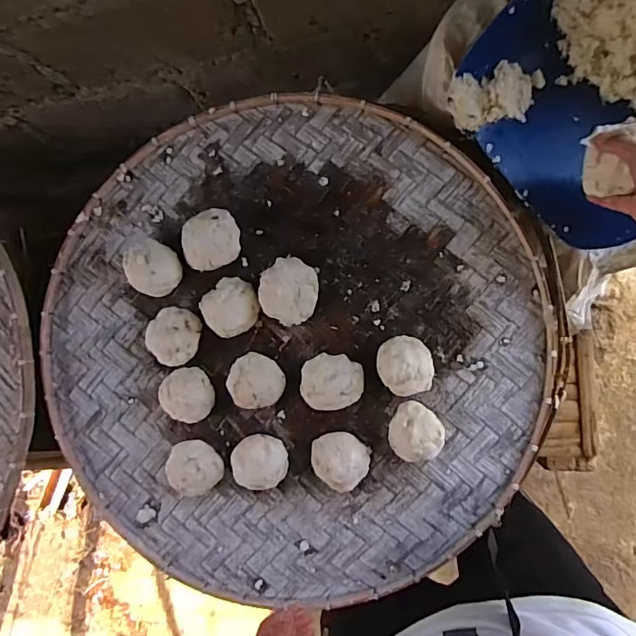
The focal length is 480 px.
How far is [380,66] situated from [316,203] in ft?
1.047

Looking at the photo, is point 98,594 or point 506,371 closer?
point 506,371

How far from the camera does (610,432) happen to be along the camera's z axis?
4.058ft

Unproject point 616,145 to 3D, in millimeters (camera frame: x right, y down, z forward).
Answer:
(320, -185, 512)

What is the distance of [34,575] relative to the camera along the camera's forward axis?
1.521 metres

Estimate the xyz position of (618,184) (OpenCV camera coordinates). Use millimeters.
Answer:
(336, -149, 535)

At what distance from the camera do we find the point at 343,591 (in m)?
0.681

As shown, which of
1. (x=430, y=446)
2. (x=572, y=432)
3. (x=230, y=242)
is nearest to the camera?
(x=430, y=446)

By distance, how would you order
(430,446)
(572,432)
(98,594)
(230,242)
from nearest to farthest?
(430,446) < (230,242) < (572,432) < (98,594)

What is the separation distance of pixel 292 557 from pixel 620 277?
41.51 inches

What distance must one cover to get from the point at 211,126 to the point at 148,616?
1427 mm

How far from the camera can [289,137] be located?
2.280 ft

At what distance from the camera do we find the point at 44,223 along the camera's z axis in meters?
1.231

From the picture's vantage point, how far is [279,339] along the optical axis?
2.258 ft

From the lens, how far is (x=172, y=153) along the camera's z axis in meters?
0.722

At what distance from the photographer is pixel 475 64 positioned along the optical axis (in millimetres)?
630

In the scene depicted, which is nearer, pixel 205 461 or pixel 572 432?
pixel 205 461

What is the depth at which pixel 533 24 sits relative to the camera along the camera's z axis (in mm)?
620

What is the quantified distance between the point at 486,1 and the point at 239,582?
34.51 inches

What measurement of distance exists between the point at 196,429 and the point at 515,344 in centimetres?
47.1

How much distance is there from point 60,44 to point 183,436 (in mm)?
580

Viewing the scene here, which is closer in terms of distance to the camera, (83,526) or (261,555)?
(261,555)

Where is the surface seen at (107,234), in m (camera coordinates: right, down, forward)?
(-0.324, -0.129, 0.735)
